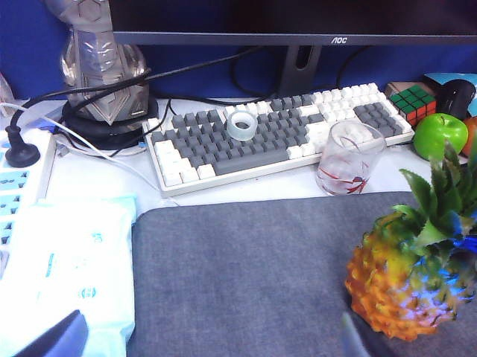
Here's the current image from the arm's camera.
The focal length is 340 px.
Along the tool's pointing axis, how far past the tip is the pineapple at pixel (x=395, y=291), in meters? Approx. 0.143 m.
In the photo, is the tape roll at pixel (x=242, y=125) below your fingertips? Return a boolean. False.
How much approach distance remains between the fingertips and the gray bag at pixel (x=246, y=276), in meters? Approximately 0.205 m.
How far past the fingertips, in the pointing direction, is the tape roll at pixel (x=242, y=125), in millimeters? Approx. 435 mm.
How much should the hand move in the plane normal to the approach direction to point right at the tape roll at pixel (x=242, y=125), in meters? Right 0.001 m, then down 0.101 m.
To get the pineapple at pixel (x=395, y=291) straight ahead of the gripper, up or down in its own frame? Down.
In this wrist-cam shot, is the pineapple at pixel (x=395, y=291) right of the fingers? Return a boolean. true
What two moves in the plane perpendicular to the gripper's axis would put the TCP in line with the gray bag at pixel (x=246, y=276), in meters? Right 0.009 m, then down 0.191 m.
